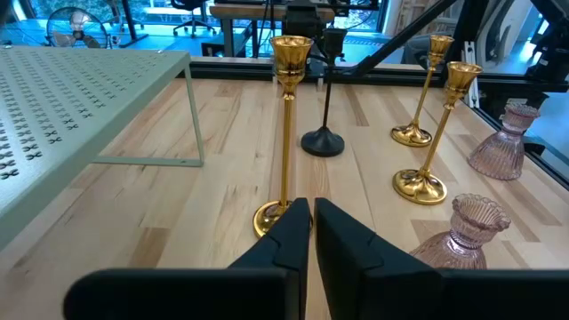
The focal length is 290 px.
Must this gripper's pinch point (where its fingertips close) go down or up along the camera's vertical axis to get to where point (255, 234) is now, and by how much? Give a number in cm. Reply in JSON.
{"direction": "down", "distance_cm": 5.9}

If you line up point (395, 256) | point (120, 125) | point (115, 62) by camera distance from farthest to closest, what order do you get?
point (115, 62) > point (120, 125) > point (395, 256)

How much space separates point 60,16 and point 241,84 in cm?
437.8

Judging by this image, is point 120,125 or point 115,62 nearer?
point 120,125

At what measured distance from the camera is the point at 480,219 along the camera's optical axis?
21.5 cm

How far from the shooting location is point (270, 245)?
0.224 ft

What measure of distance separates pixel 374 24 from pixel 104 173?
161.68 inches

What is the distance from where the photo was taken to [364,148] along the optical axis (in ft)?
1.538

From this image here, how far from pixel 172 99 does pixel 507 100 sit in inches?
31.76

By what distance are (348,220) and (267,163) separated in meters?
0.347

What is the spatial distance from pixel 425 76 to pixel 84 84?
0.733 meters

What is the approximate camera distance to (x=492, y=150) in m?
0.414

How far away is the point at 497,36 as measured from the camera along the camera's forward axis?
6.587 ft

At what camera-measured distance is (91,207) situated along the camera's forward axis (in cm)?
34.1

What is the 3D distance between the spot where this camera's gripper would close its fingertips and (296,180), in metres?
0.286

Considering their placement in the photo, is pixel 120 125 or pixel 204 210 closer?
pixel 120 125

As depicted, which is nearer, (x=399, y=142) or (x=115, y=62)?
(x=115, y=62)

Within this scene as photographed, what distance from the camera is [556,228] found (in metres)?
0.333

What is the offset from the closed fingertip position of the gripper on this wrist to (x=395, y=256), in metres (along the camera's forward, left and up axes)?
(-0.047, -0.014, -0.001)

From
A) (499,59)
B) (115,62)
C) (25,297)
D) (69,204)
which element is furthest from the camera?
(499,59)

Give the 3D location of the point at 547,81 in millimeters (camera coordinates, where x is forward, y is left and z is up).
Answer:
(703, -644, 202)

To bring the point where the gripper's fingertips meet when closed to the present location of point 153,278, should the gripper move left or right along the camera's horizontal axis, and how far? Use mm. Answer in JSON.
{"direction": "left", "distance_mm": 26}

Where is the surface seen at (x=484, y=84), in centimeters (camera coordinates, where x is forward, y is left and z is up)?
(70.6, -49.0, 19.4)

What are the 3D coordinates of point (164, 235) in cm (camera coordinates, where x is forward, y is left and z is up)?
(31.1, 13.2, -7.8)

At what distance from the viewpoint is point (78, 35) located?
3.557m

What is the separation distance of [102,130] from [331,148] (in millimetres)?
320

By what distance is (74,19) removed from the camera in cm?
363.8
